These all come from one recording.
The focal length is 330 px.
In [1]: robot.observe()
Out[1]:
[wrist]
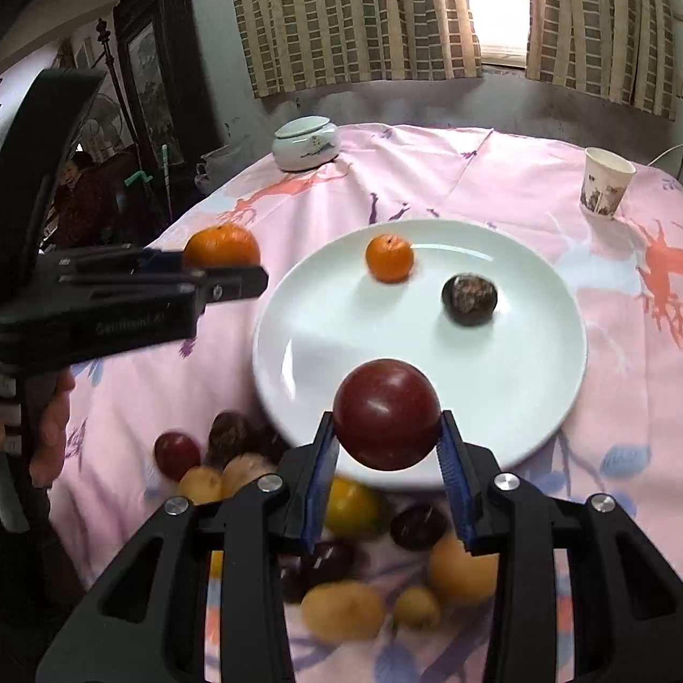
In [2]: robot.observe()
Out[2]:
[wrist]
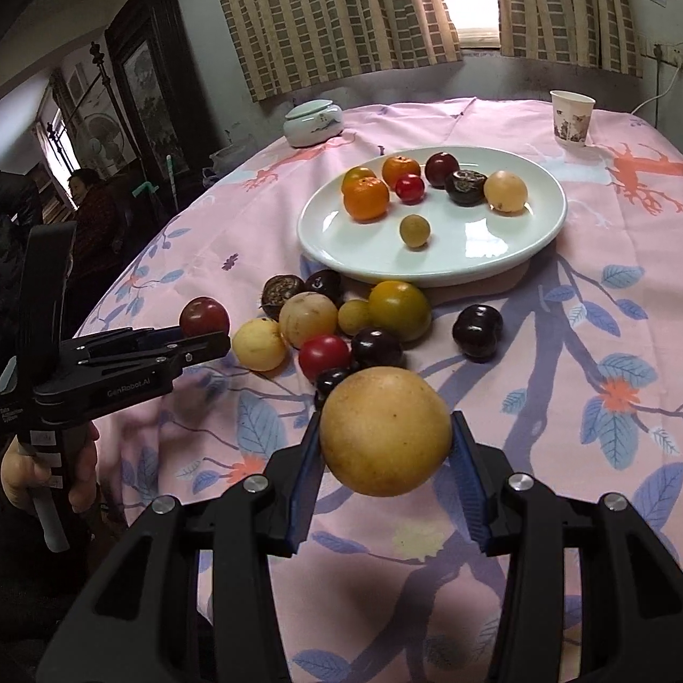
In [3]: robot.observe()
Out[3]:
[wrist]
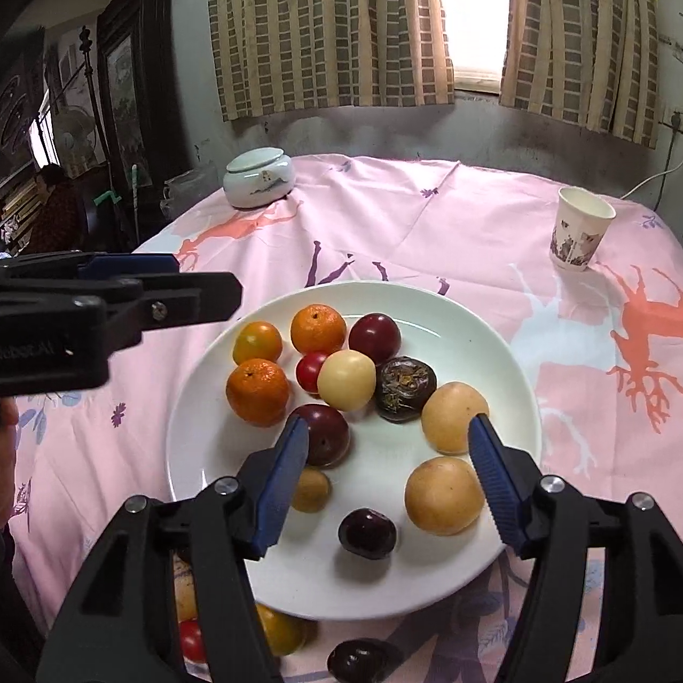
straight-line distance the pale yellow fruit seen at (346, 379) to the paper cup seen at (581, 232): 0.29 m
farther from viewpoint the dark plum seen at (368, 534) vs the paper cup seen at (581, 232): the paper cup
